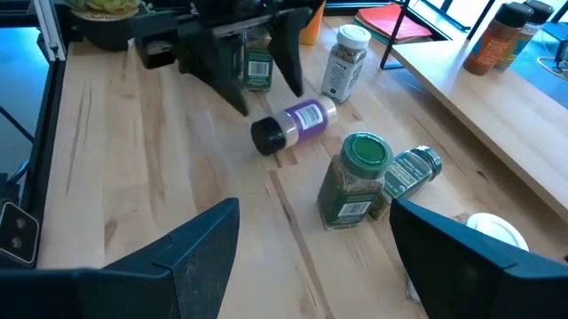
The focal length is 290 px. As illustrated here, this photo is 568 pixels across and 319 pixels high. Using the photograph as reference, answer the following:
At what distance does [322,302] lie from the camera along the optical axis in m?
0.265

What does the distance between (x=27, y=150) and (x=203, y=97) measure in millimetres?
216

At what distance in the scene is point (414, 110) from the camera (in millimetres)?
478

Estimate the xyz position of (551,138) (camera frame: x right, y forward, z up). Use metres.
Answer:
(0.370, 0.403, 0.032)

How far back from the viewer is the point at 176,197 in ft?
1.029

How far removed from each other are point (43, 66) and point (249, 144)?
342mm

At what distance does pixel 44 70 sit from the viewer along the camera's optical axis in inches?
16.49

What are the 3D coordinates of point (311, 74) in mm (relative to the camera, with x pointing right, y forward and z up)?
(39, 502, 151)

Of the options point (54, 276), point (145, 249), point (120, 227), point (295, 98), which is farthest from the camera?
point (295, 98)

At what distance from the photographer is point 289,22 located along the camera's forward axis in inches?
10.47

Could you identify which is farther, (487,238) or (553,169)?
(553,169)

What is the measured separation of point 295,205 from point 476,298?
267 millimetres

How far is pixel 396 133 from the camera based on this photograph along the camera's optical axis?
433mm

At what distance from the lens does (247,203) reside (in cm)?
32.2

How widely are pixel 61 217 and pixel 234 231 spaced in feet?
0.910

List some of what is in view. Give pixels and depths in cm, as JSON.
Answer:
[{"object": "purple label", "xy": [311, 119], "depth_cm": 34.2}]

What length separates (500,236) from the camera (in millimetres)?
208

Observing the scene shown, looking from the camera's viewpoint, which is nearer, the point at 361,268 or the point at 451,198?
the point at 361,268
